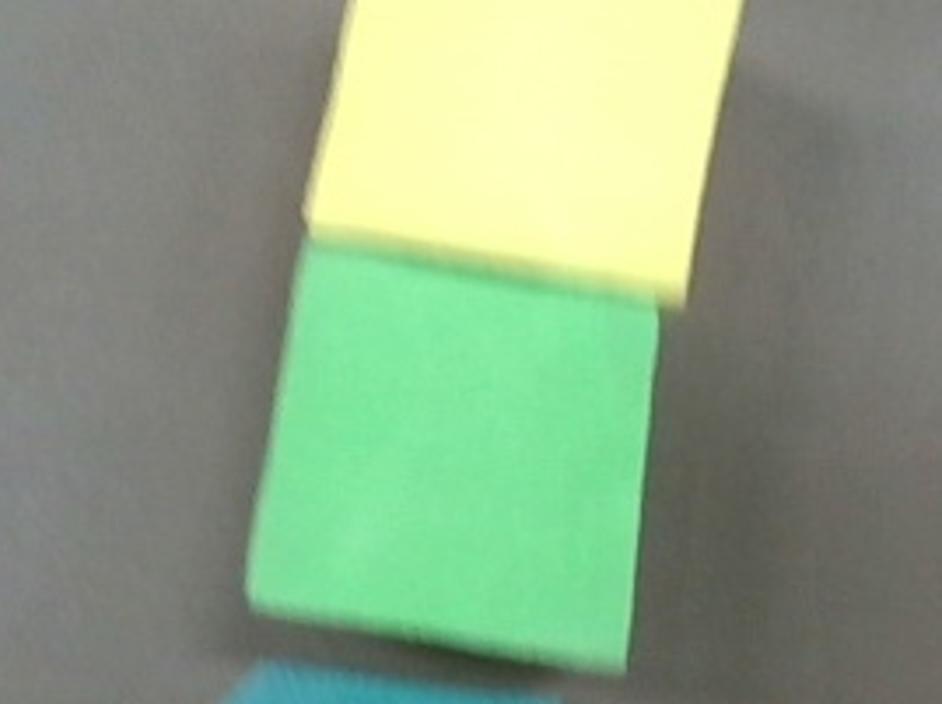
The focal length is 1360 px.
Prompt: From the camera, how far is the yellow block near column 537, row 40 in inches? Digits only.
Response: 8.5

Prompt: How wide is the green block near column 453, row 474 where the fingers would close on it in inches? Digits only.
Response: 2.3

